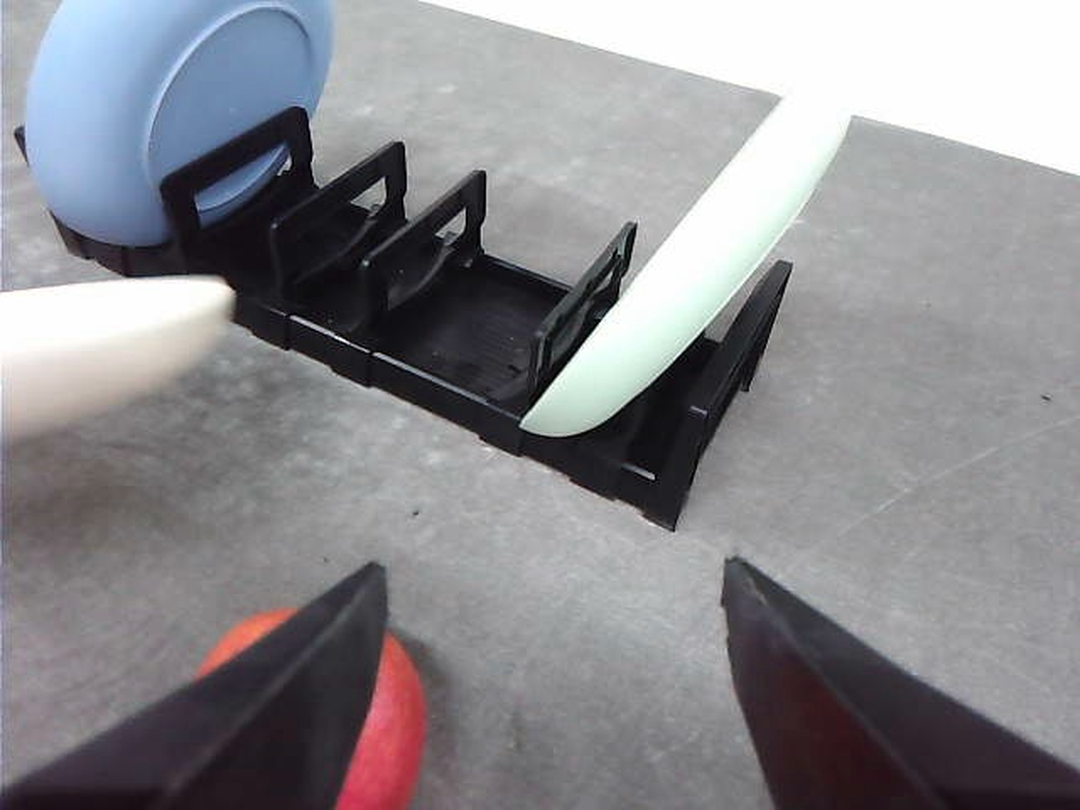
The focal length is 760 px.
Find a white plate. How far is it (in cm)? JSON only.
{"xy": [729, 232], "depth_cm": 23.8}
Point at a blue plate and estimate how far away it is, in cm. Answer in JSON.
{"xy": [144, 85], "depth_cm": 33.7}
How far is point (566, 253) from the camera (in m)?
0.496
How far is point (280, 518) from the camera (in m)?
0.342
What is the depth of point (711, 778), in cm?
27.8
